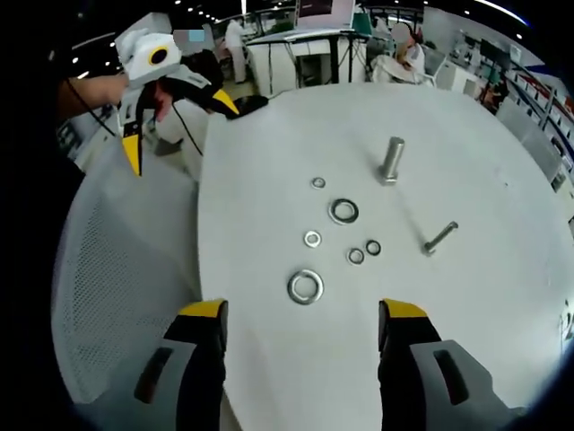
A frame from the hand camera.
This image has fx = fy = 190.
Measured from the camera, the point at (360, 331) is 15 centimetres away.
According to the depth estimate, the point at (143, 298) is 15 centimetres from the camera.
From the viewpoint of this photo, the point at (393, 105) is 36 centimetres away.
